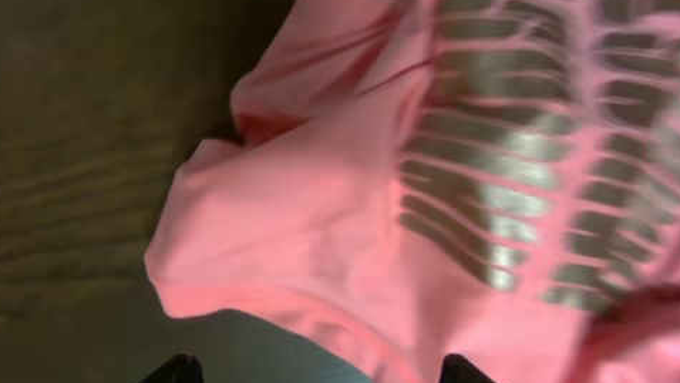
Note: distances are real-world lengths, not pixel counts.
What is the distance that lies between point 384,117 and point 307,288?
90 millimetres

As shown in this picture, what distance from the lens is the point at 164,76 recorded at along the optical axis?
237mm

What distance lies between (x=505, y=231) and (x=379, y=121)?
71mm

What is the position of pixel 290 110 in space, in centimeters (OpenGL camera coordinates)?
(-2.3, 3.7, -21.2)

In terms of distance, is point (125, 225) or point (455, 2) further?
point (125, 225)

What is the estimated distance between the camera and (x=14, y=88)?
236 millimetres

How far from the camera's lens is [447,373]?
0.288ft

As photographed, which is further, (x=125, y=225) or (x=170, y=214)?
(x=125, y=225)

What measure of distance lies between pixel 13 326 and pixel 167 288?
0.326 feet

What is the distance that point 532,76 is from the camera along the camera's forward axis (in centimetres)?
19.6

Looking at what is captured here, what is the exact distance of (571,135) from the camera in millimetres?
199

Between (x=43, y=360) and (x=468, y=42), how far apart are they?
26.6cm

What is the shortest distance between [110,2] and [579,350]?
0.29m

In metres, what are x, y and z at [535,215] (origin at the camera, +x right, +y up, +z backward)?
(0.082, -0.010, -0.200)

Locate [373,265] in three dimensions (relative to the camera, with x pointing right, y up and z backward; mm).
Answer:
(16, -36, -222)

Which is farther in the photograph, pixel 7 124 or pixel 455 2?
pixel 7 124

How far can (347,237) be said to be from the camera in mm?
215

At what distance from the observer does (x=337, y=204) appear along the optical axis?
20.6 centimetres

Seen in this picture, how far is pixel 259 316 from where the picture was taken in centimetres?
23.6

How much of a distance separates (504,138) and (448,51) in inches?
1.69

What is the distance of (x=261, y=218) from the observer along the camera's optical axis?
0.670 feet
